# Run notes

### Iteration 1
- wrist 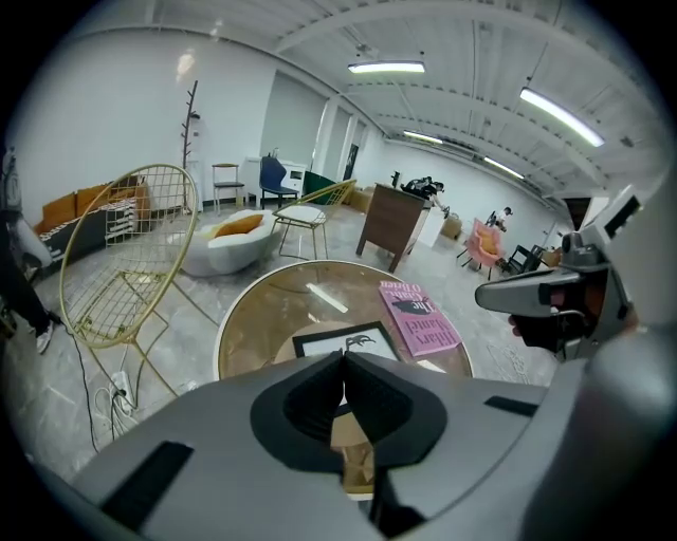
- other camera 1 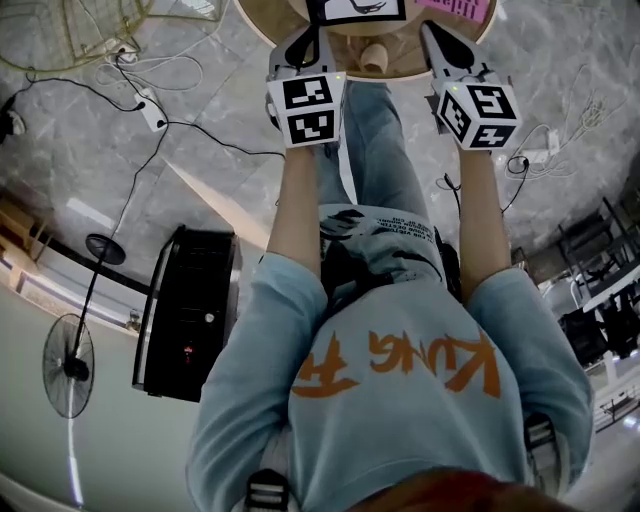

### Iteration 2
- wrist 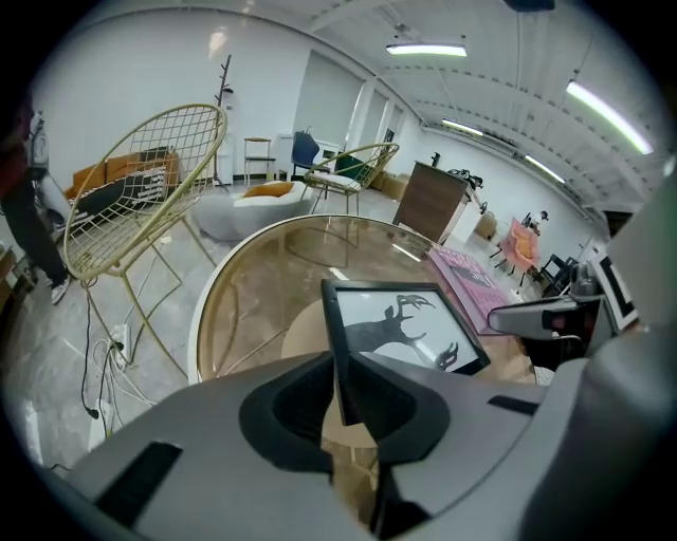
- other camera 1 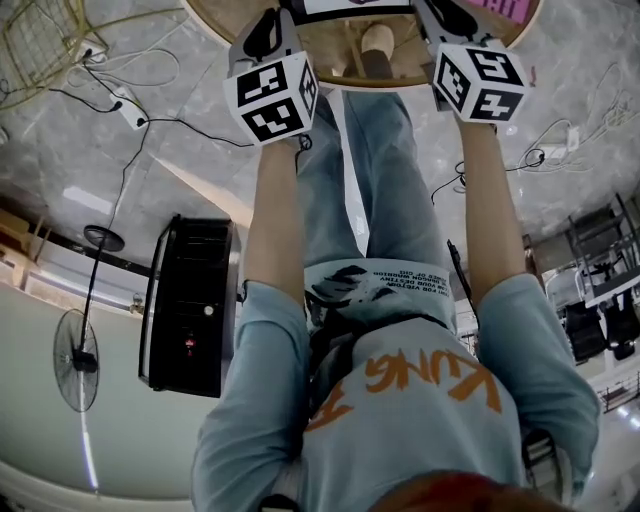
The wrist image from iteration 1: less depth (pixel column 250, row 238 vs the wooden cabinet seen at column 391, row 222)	Pixel column 250, row 238
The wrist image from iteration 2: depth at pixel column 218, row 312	0.5 feet
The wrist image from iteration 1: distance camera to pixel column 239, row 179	7.6 feet
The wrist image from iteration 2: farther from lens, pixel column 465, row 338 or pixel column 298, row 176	Pixel column 298, row 176
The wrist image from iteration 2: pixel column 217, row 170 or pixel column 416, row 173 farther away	Pixel column 217, row 170
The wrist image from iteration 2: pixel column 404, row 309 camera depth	0.6 feet
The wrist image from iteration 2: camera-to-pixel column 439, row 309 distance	0.6 feet
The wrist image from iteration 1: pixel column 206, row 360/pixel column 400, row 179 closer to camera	Pixel column 206, row 360
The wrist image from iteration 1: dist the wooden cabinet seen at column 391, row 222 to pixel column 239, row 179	9.0 feet
